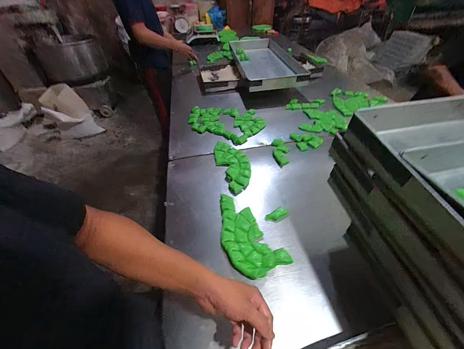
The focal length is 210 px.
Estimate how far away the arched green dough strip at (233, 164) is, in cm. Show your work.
Opposite edges: (218, 141), (244, 189)
True size ≈ 21.2 cm
Size in pixels = sqrt((244 - 218)^2 + (189 - 141)^2) = 55 px
Distance = focal length * true size / size in pixels = 210 * 21.2 / 55 = 80.9 cm
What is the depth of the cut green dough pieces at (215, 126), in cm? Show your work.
Opposite edges: (187, 122), (265, 126)
True size ≈ 38.7 cm
Size in pixels = sqrt((265 - 187)^2 + (126 - 122)^2) = 78 px
Distance = focal length * true size / size in pixels = 210 * 38.7 / 78 = 104.2 cm
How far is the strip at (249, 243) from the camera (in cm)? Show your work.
Opposite edges: (221, 194), (282, 264)
True size ≈ 26.6 cm
Size in pixels = sqrt((282 - 221)^2 + (264 - 194)^2) = 93 px
Distance = focal length * true size / size in pixels = 210 * 26.6 / 93 = 60.1 cm
